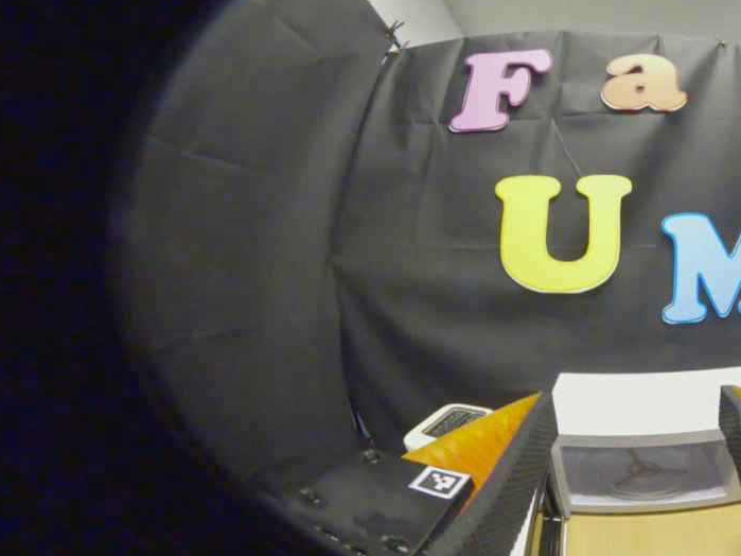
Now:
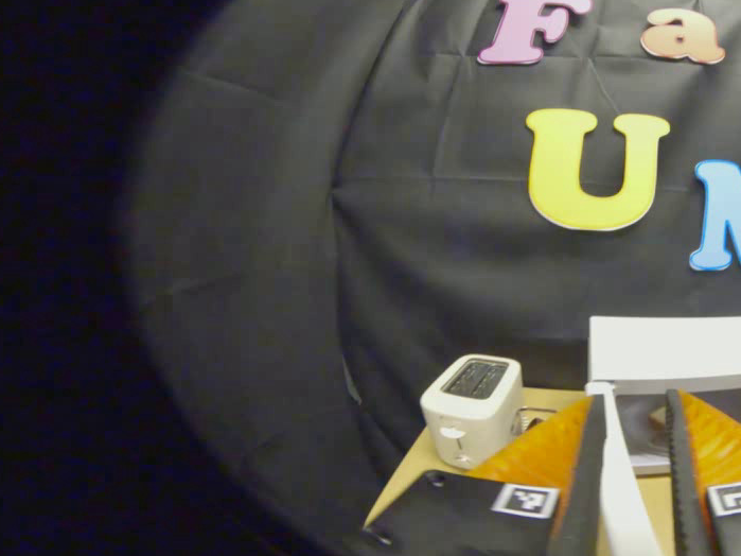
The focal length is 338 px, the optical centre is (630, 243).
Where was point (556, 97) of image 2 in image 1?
[522, 162]
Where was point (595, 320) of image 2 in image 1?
[562, 378]
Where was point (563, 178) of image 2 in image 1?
[532, 245]
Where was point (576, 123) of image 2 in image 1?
[540, 189]
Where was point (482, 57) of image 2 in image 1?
[453, 125]
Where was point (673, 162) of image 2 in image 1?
[641, 219]
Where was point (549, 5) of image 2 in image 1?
[512, 65]
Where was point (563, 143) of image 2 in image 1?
[529, 211]
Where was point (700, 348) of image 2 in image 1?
[650, 407]
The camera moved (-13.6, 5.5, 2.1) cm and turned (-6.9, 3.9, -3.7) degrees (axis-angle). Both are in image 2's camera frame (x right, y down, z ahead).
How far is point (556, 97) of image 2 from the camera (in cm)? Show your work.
Match in image 1: (522, 162)
Lens distortion: too large to triangulate
Depth ≈ 77.3 cm
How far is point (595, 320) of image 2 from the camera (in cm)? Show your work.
Match in image 1: (562, 378)
Lens distortion: too large to triangulate
Depth ≈ 64.7 cm
